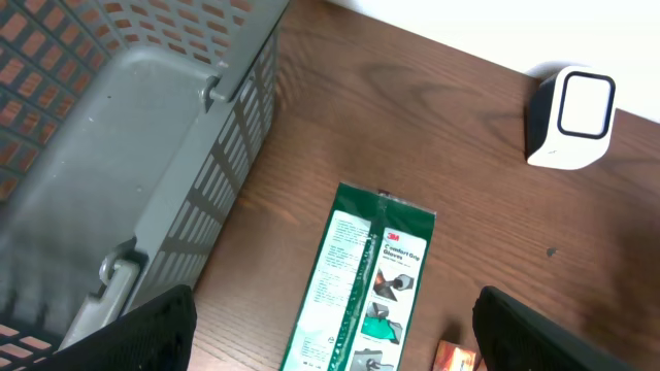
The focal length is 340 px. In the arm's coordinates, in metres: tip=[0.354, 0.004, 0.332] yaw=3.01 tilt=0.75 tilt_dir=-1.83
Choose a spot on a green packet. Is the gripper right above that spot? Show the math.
Green packet: at (352, 326)
Spot straight below the gripper: (299, 287)
Error right in the picture ~ 0.064 m
Error up in the picture ~ -0.044 m
Picture right, in the arm's axes = (cos(yaw), sin(yaw)) = (cos(3.01), sin(3.01)) = (-0.991, 0.131)
Picture up, in the arm's axes = (-sin(yaw), cos(yaw)) = (-0.131, -0.991)
Move = error right * picture right + error up * picture up = 0.064 * (-0.991, 0.131) + (-0.044) * (-0.131, -0.991) = (-0.058, 0.052) m
Goal = tip + move = (0.354, 0.004) + (-0.058, 0.052) = (0.296, 0.056) m
Length of the move = sqrt((-0.058)**2 + 0.052**2) = 0.078 m
Lined up (within 0.02 m)? 0.078 >= 0.02, so no
